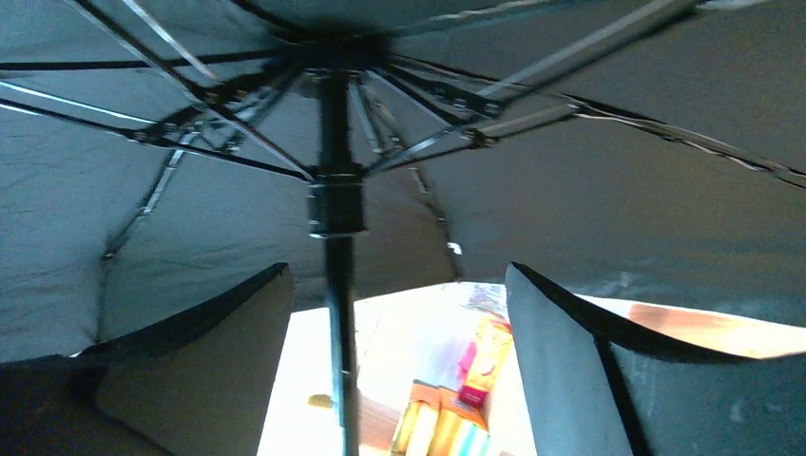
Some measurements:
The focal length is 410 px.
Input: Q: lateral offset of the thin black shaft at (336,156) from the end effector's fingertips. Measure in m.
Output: left by 0.016 meters
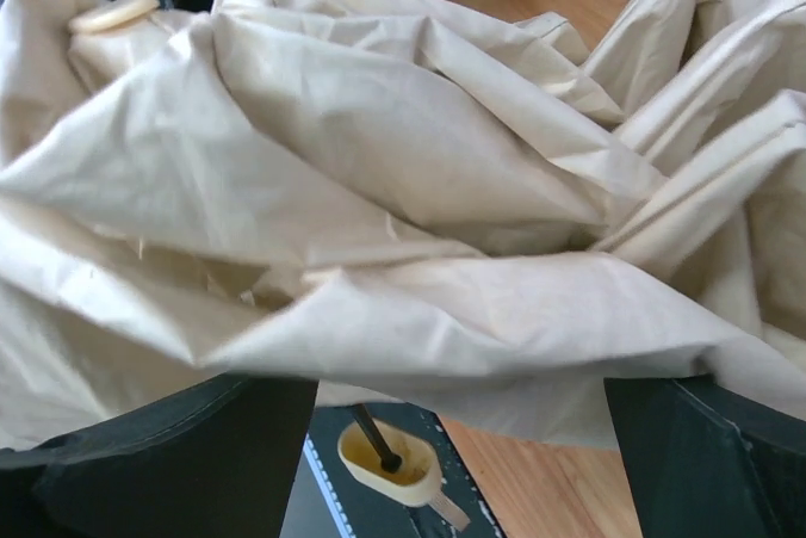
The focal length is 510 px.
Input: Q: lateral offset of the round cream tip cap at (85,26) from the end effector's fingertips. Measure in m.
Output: left by 0.080 meters
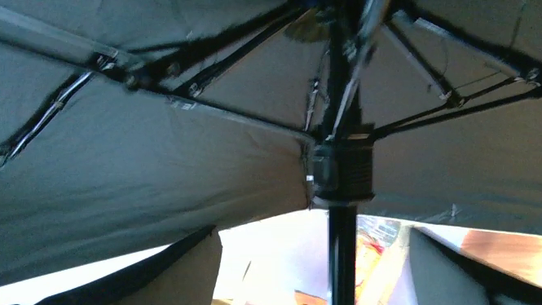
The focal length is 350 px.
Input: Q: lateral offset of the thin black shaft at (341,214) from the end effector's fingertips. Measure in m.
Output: right by 0.015 meters
